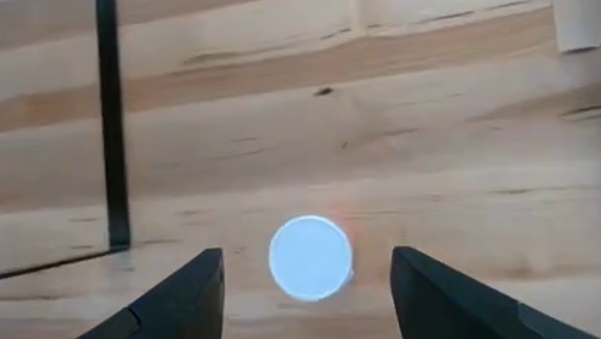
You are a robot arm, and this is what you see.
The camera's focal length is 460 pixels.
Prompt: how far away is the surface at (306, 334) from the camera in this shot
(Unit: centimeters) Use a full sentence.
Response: Seen from the camera, the surface at (306, 334) lies at a depth of 20.1 centimeters.

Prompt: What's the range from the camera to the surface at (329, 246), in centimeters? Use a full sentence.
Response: In this image, the depth of the surface at (329, 246) is roughly 14.1 centimeters.

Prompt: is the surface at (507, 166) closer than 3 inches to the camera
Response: No.

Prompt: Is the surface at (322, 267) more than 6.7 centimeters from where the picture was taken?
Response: Yes.

